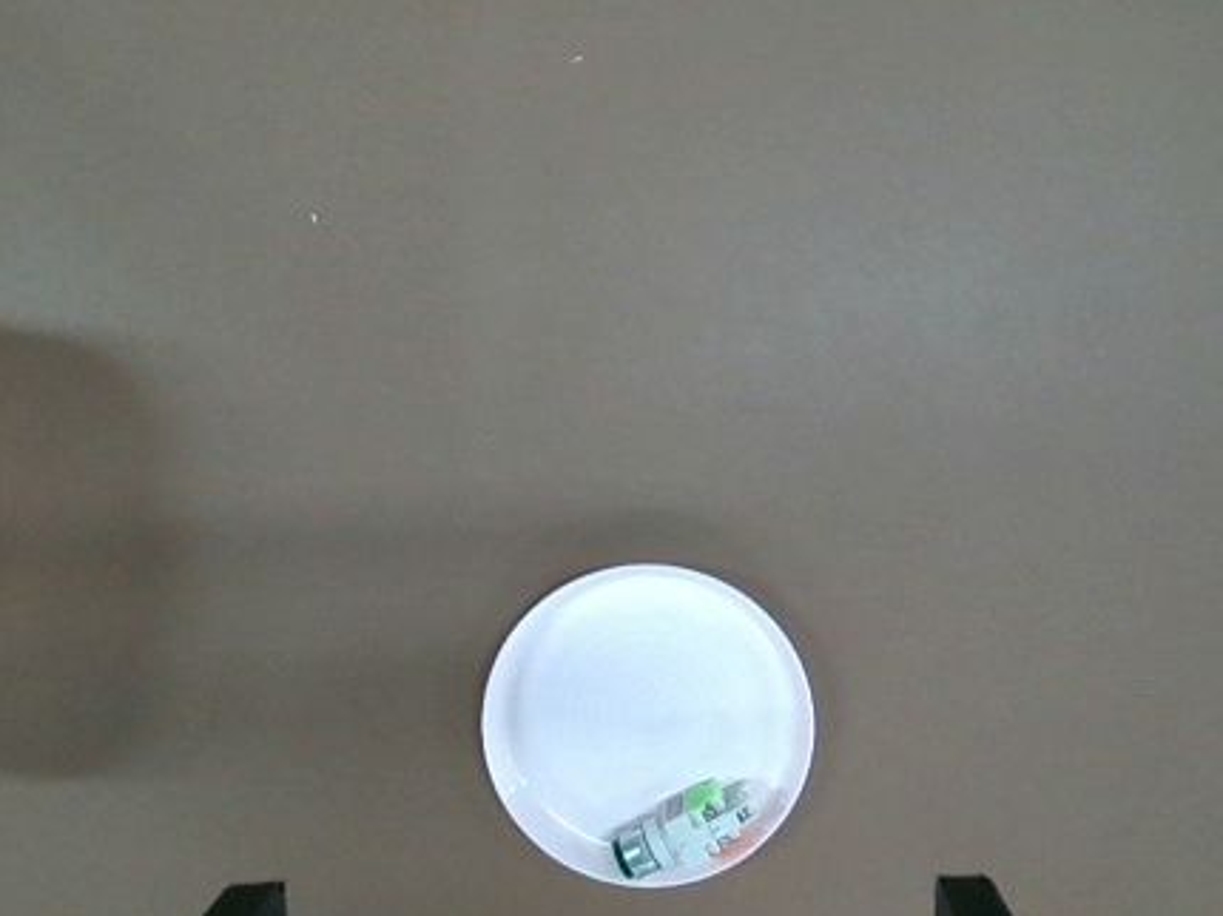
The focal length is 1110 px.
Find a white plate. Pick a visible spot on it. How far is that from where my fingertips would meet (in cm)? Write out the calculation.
Where the fingertips would meet: pixel (610, 900), depth ≈ 16.4 cm
White plate: pixel (641, 681), depth ≈ 62.3 cm
Forward = object depth - fingertip depth = 62.3 - 16.4 = 45.9 cm
Right of the fingertips ≈ -1.3 cm
Down from the fingertips ≈ 4.3 cm
Straight-line distance = √(forward² + right² + down²) = √(45.9² + (-1.3)² + 4.3²) = 46.1 cm
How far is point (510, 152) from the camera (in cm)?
59.6
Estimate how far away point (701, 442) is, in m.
0.61
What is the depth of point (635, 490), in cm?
61.3
